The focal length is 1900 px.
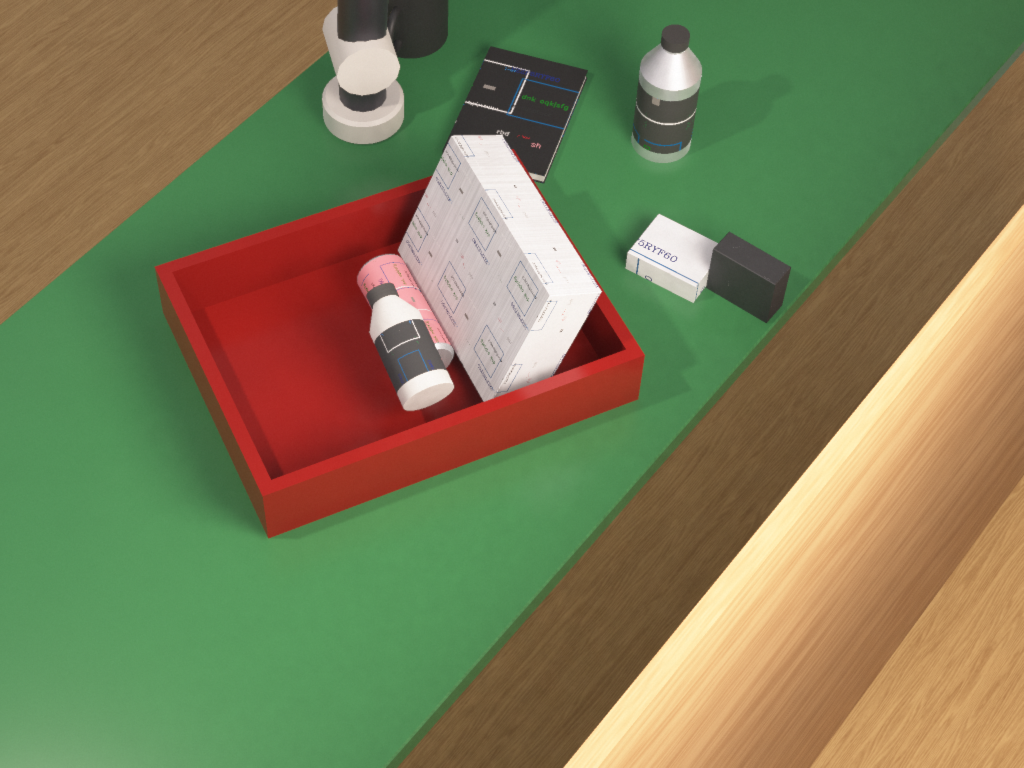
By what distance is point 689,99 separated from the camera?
205.0 centimetres

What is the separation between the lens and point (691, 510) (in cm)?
281.7

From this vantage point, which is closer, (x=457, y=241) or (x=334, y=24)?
(x=457, y=241)

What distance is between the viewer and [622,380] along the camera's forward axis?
6.191ft

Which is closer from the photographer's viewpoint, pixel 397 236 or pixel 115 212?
pixel 397 236

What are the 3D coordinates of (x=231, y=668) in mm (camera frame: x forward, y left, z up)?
(1736, 256, -260)

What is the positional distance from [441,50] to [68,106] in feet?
4.08

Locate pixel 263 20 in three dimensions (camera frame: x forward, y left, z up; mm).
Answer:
(3393, 443, 648)

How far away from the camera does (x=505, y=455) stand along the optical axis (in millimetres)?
1884

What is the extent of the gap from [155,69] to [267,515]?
171.3cm

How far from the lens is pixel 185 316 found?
1.88m

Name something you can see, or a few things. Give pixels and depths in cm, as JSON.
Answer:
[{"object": "box", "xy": [672, 257], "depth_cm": 200.4}]

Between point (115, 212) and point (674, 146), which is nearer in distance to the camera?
point (674, 146)

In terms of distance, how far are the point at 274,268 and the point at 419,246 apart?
0.15m

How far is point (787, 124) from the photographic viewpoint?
7.095 feet

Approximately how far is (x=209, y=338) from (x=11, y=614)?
1.172 ft

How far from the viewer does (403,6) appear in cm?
213.9

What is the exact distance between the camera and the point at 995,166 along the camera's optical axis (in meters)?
3.25
